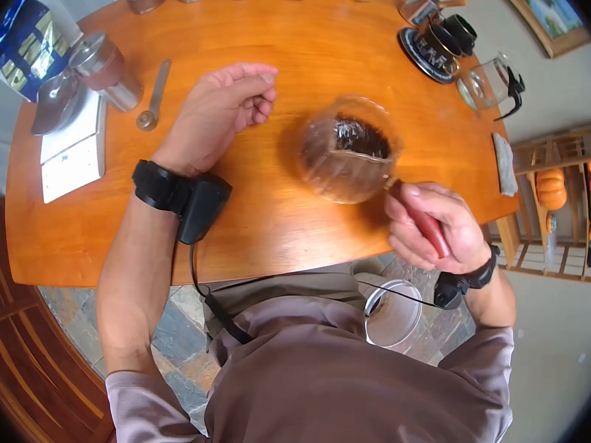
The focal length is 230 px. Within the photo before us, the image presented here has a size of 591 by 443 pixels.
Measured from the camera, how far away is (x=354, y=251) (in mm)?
278

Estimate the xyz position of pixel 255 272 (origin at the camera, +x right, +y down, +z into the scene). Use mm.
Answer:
(-45, 59, 254)

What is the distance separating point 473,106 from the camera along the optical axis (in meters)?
0.33

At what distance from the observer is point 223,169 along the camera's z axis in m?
0.25

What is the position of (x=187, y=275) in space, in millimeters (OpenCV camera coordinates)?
(-122, 62, 234)

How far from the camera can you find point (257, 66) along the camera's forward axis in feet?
0.66

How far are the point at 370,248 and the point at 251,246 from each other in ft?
0.50

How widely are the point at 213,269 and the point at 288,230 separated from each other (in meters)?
0.10

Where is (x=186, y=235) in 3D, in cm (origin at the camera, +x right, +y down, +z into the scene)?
(-10.4, 1.4, 20.0)

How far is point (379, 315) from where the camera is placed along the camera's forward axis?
1.01 m

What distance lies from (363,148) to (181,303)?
1018mm

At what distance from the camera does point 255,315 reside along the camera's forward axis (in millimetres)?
387

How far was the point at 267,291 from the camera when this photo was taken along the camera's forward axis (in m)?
0.46

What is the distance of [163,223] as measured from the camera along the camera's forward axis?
0.19m

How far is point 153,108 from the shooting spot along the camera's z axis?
0.22 meters
